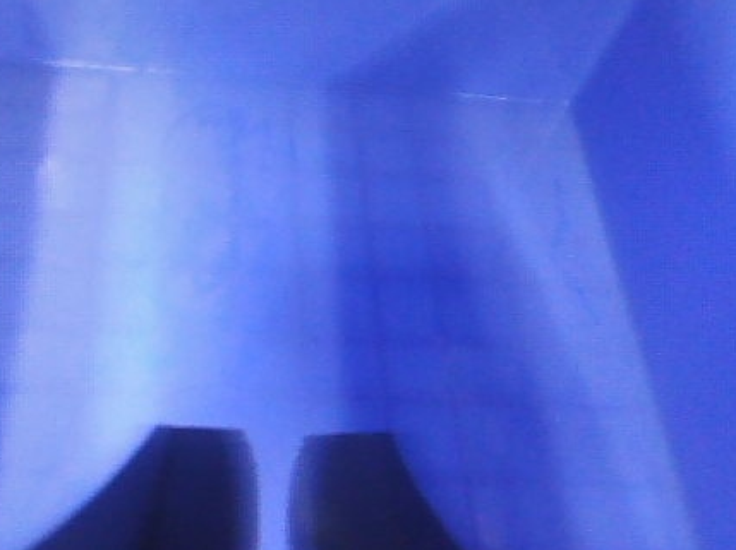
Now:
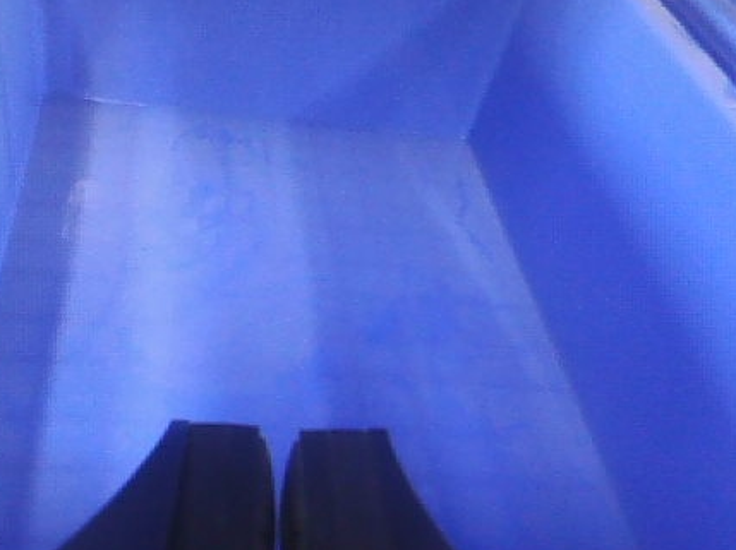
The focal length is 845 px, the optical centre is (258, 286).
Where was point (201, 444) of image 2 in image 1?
on the gripper
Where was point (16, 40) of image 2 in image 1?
out of view
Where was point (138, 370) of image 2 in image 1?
hidden
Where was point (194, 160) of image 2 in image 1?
[191, 163]
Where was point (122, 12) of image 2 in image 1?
out of view
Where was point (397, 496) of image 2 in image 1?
on the gripper
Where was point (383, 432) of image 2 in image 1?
on the gripper
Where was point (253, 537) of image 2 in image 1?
on the gripper
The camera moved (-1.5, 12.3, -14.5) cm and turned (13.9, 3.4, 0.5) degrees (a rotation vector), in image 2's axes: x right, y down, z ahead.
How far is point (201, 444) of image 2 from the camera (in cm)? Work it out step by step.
Same point in image 1: it moves with the camera, so can't triangulate
Estimated depth ≈ 10.7 cm
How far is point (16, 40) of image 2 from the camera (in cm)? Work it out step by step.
Same point in image 1: out of view, so can't triangulate
Estimated depth ≈ 47.5 cm
